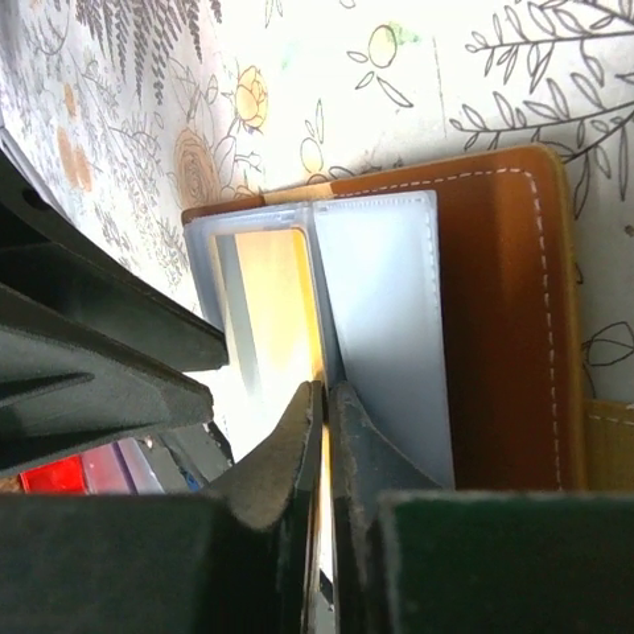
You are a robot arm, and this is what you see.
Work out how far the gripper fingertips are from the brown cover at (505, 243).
Approx. 0.071 m
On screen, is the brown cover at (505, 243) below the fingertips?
No
